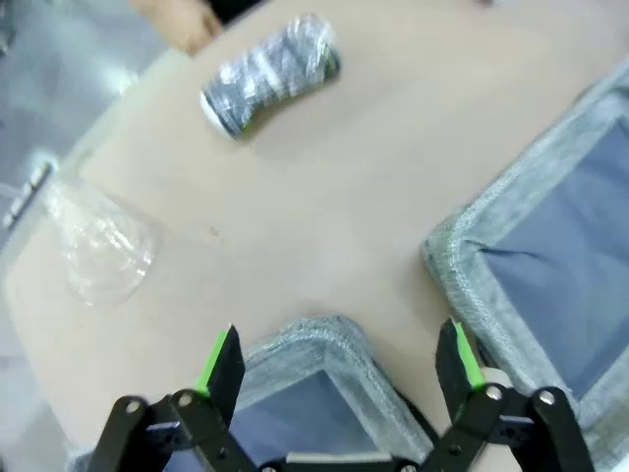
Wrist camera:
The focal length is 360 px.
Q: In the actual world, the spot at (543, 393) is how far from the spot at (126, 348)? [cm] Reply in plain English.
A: Around 33.9cm.
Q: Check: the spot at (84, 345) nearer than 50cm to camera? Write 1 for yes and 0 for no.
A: 1
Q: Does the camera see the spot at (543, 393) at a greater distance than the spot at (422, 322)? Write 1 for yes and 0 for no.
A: 0
